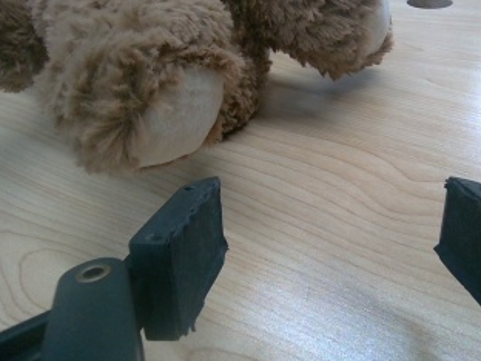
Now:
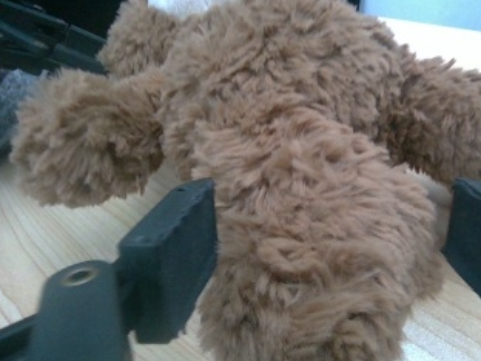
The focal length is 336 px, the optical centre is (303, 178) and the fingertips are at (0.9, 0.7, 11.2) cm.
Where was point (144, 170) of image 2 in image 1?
[24, 58]
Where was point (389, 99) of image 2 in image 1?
out of view
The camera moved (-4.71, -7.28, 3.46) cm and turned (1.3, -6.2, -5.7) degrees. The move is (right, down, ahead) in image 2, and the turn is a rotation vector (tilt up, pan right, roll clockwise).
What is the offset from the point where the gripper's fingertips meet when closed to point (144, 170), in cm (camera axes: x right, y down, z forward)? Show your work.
Same point in image 1: (24, 58)
Lens distortion: small
With the camera's turn undone = (24, 58) rotated by (-1.3, 6.2, 5.7) degrees = (94, 52)
Parallax in y = 52 - 170 = -118 px
Pixels from centre = 52 - 178 = -126 px
Depth = (focal length * move down - pixels from centre * move ahead) / parallax = (336 * (-7.28) - (-126) * 3.46) / (-118) = (-2446.08 - (-435.96)) / (-118) = -2010.12 / (-118) = 17.0 cm
Right of the camera = (x - centre x) * depth / focal length = (144 - 303) * 17.0 / 336 = -8.0 cm
Down from the camera = (y - centre y) * depth / focal length = (170 - 178) * 17.0 / 336 = -0.4 cm
From the fingertips = (right, down, depth) - fingertips = (-8.0, -0.4, 17.0) - (0.9, 0.7, 11.2) = (-8.9, -1.1, 5.8) cm
Between the fingers? no
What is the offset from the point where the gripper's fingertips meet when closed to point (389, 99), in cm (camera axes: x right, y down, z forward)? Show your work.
Same point in image 1: out of view, so can't triangulate
Estimated depth ~ 17.0 cm
Right of the camera = (x - centre x) * depth / focal length = (389 - 303) * 17.0 / 336 = 4.4 cm
Down from the camera = (y - centre y) * depth / focal length = (99 - 178) * 17.0 / 336 = -4.0 cm
From the fingertips = (right, down, depth) - fingertips = (4.4, -4.0, 17.0) - (0.9, 0.7, 11.2) = (3.5, -4.7, 5.8) cm
Between the fingers? no
